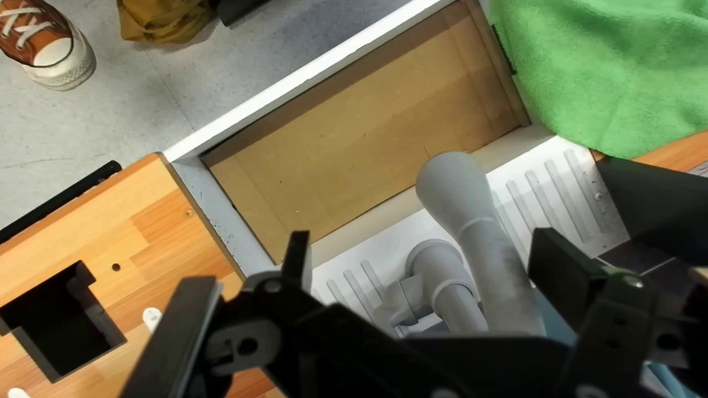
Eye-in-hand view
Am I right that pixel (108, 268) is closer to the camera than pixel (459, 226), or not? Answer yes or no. no
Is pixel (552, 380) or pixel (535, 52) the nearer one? pixel (552, 380)
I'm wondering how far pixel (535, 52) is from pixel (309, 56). approximately 632 mm
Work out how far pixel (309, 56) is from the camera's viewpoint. approximately 883 mm
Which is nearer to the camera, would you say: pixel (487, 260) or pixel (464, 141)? pixel (487, 260)
